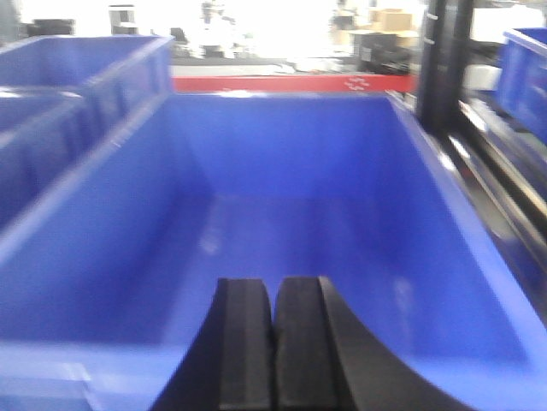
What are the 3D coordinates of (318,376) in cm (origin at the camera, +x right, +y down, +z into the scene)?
(0.8, 3.4, 7.9)

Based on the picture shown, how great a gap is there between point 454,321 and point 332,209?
33.5 cm

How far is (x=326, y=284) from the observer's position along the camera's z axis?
0.107 metres

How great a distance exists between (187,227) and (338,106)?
0.915 feet

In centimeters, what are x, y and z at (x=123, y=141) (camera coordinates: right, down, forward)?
(-17.1, -5.7, 48.5)

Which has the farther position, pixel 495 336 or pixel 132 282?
pixel 132 282

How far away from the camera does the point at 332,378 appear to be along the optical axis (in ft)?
0.257

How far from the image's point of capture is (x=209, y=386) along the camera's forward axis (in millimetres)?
73

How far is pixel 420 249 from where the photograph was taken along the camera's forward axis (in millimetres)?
416

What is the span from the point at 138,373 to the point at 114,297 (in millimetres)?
258

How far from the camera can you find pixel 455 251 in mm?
326

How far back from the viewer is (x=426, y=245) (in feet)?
1.303

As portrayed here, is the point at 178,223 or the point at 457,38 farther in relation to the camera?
the point at 457,38

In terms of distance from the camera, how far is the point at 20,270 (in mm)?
312

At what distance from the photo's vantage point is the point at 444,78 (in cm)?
90.3

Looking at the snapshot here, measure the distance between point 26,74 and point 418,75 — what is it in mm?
886

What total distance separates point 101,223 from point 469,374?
0.351m

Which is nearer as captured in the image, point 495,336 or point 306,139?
point 495,336

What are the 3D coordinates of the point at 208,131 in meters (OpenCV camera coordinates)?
(-0.099, -0.091, 0.640)

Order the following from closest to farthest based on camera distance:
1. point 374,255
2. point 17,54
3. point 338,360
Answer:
point 338,360 → point 374,255 → point 17,54

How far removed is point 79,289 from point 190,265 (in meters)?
0.165

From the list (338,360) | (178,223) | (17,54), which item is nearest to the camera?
(338,360)

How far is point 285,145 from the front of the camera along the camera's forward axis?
646 mm
